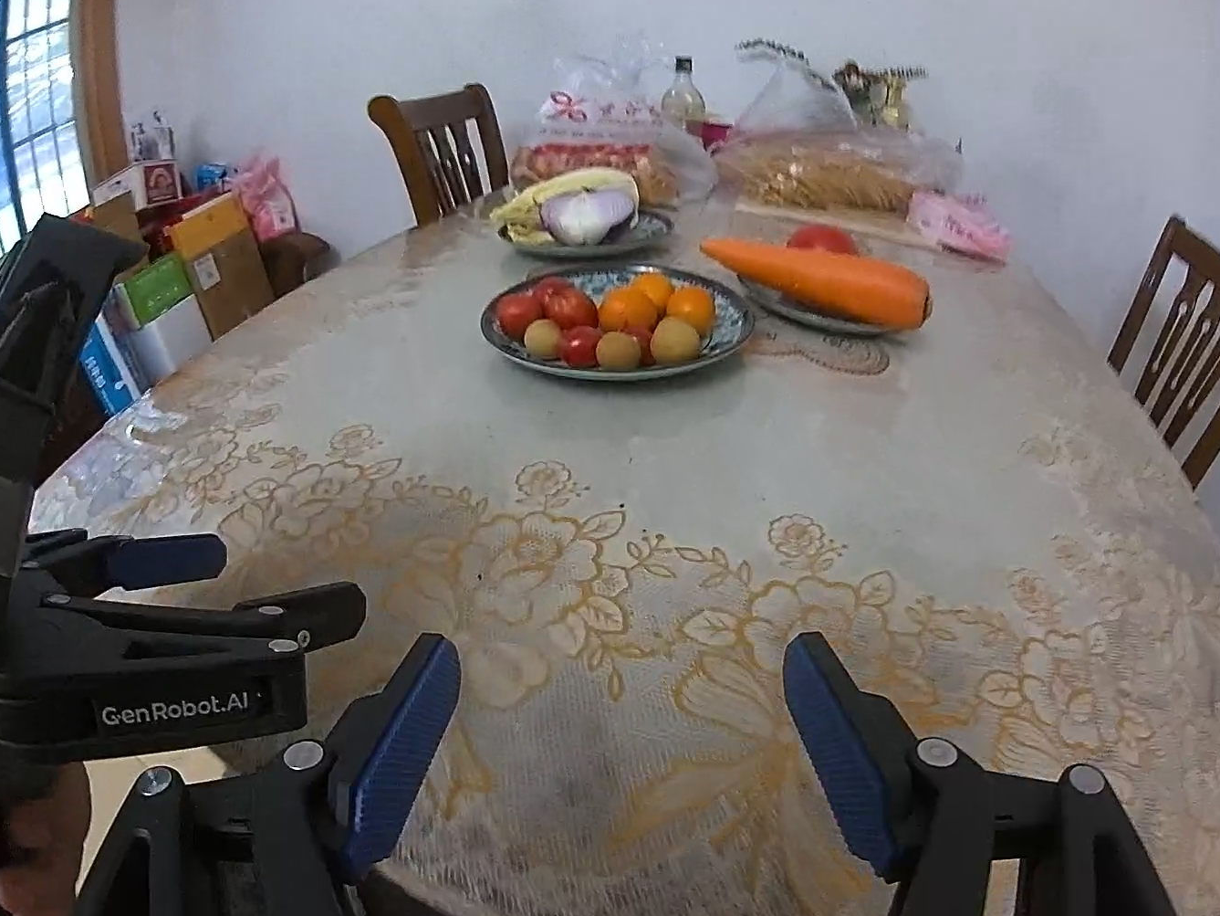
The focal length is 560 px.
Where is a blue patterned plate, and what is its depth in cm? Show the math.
Position in the image: (732, 331)
Edges: (481, 330), (754, 316)
Size in the image = √((754 - 481)² + (330 - 316)²) = 273 px
Real size ≈ 17.4 cm
Depth = focal length × real size / size in the image = 560 × 17.4 / 273 = 35.7 cm
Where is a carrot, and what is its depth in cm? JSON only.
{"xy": [853, 286], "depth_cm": 33.7}
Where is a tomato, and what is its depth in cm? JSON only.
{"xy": [818, 236], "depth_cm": 39.6}
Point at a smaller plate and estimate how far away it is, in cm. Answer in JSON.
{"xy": [762, 294], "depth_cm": 39.5}
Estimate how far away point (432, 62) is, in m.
1.103
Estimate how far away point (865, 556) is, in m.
0.219
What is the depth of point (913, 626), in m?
0.191
